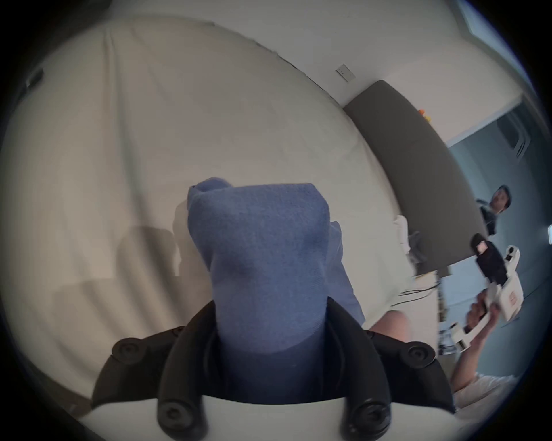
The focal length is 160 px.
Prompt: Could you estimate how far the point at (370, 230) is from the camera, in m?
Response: 0.365 metres

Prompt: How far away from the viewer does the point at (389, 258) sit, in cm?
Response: 39.7 centimetres

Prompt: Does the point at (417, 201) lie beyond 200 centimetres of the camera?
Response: Nope

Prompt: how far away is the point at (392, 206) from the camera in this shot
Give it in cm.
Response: 65.0 centimetres

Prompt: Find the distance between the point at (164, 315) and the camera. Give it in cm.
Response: 9.6 centimetres

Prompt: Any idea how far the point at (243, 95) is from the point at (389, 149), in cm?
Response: 105.3 centimetres

